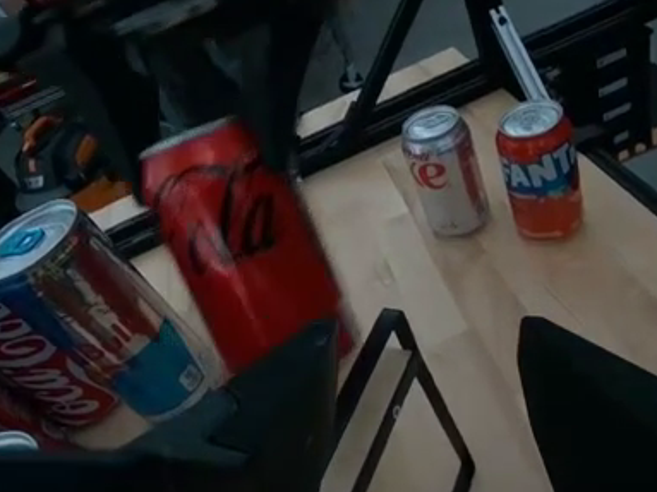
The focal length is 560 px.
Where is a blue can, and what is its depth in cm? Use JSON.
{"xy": [48, 270], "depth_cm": 23.9}
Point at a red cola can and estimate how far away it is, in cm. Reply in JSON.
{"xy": [239, 235], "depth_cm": 22.8}
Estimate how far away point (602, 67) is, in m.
0.764
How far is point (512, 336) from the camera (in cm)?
46.1
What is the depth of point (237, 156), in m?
0.226
